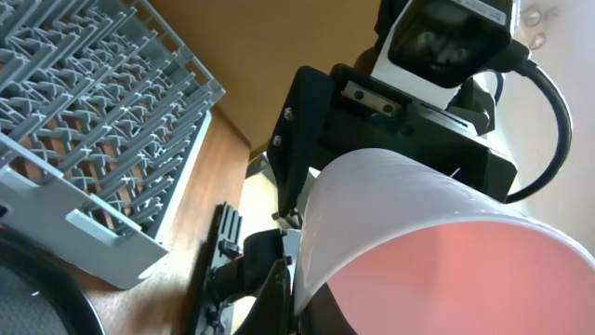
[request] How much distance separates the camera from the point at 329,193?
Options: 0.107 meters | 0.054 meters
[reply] 0.107 meters
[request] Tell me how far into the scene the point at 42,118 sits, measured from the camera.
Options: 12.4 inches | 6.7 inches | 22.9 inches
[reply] 12.4 inches
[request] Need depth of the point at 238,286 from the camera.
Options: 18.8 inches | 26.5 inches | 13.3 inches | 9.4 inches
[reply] 18.8 inches
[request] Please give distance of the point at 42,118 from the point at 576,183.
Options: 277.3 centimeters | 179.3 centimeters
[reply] 277.3 centimeters
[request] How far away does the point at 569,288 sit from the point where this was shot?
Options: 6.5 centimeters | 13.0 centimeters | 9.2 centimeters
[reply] 9.2 centimeters
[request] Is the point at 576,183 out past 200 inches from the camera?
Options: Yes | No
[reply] No
